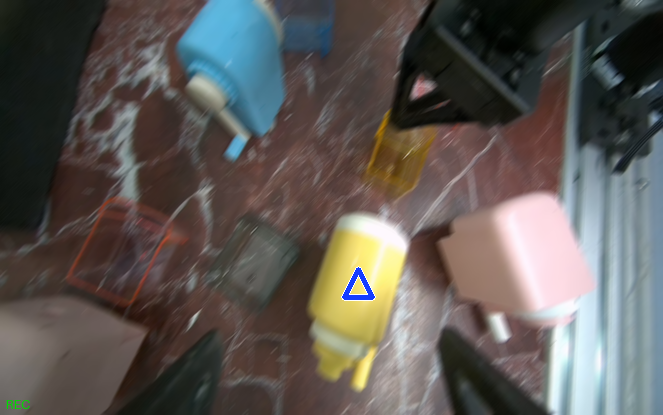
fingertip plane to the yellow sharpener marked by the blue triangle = 3.3 cm
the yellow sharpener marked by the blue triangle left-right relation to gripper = Right
